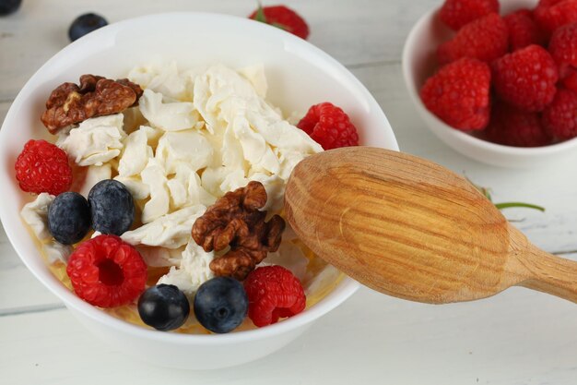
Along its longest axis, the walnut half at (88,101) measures 2.9 centimetres.
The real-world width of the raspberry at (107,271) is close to 2.1 centimetres.
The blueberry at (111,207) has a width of 1.6 centimetres.
